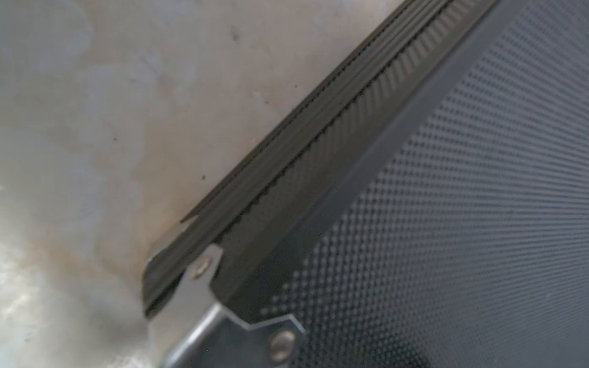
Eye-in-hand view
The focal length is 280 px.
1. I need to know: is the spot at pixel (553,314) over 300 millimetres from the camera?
No
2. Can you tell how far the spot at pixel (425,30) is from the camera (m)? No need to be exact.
Roughly 0.09 metres
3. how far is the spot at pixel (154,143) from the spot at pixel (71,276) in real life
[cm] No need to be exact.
Roughly 5 centimetres
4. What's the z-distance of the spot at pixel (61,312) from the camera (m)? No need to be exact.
Roughly 0.08 metres
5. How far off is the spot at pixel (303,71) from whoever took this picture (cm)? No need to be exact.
Roughly 11 centimetres
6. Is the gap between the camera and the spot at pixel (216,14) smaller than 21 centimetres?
Yes
